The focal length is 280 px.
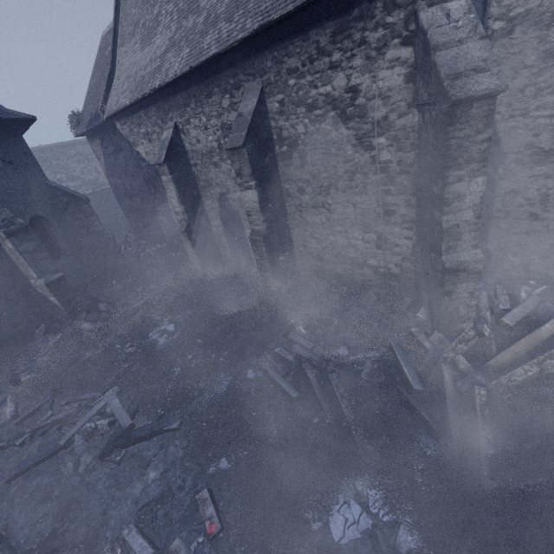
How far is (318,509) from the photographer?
3959 millimetres

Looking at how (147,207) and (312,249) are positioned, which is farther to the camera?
(147,207)

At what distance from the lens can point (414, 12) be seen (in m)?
4.62

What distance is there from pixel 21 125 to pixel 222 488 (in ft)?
50.2

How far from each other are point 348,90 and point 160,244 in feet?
47.8

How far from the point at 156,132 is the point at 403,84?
30.7 feet

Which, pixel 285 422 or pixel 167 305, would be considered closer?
pixel 285 422

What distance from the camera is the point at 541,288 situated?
6754 mm

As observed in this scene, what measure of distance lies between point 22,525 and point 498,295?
10.6 m

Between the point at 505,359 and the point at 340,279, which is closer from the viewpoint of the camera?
the point at 505,359

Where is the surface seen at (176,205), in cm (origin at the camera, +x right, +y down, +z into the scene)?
(-389, -275, 1067)

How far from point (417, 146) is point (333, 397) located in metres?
5.20

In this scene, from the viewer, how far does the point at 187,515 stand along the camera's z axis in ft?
14.4

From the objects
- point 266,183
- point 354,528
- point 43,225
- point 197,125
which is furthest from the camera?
point 43,225

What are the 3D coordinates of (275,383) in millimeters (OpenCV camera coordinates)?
(-28, 2248, 5871)

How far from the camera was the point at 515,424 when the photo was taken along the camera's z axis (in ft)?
13.7

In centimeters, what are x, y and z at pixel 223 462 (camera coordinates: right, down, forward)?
(-95, 330, 492)

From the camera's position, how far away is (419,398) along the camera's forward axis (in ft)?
16.5

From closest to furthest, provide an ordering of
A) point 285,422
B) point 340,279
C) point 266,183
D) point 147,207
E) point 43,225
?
point 285,422
point 266,183
point 340,279
point 43,225
point 147,207

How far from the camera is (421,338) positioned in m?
5.81

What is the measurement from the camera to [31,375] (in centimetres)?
822

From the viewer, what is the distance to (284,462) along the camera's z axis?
4.37m

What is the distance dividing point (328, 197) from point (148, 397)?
6.65 meters
